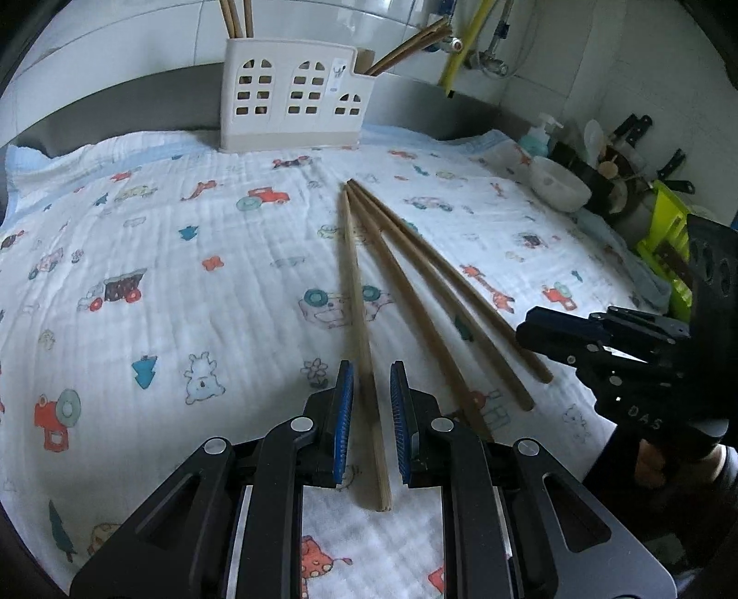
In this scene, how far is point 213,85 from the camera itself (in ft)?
0.847

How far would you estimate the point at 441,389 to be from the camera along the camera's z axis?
0.137m

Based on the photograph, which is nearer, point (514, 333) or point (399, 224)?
point (514, 333)

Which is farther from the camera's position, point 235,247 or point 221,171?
point 221,171

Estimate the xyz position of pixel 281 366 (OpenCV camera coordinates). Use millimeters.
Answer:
(-43, 32, 127)

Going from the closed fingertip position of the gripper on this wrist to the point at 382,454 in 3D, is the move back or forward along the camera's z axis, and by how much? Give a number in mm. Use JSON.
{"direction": "back", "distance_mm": 22}

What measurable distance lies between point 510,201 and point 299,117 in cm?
30.0

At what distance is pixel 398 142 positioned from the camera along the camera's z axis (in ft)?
1.370

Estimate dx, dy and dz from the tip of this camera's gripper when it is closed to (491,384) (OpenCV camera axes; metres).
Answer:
(0.067, 0.013, 0.012)

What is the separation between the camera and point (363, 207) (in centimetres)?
23.0

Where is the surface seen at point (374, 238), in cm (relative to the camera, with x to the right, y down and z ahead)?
(0.2, -4.4, 20.5)

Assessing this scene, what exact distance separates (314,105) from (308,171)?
0.101 m

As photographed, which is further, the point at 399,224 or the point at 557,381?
the point at 399,224

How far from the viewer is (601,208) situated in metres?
0.405

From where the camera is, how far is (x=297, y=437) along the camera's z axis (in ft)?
0.236

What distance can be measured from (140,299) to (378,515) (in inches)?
6.59

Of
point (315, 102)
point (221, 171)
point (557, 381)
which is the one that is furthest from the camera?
point (315, 102)

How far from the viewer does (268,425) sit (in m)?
0.107

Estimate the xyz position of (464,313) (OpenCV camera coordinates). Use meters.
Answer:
(0.058, 0.010, 0.171)

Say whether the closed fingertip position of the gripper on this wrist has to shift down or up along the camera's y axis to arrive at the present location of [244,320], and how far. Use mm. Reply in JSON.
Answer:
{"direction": "up", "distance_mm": 23}

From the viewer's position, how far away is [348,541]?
0.080 metres

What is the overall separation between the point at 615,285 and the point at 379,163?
1.188 ft

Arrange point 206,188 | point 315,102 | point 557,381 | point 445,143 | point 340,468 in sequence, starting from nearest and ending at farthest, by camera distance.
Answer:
1. point 340,468
2. point 557,381
3. point 206,188
4. point 315,102
5. point 445,143

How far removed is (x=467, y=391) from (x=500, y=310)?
0.080 m

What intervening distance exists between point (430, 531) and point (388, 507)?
23mm

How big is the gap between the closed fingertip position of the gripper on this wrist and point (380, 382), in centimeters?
0.8

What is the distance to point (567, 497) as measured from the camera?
0.044 meters
